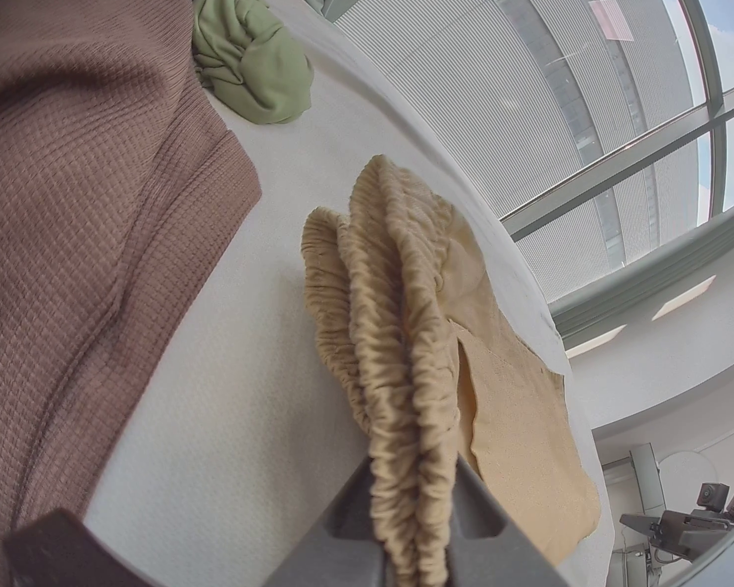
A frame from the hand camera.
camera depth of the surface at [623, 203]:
967 mm
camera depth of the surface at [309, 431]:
81 mm
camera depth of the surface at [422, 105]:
948 mm
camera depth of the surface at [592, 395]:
1324 mm
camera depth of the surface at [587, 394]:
1356 mm
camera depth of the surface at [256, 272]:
97 mm
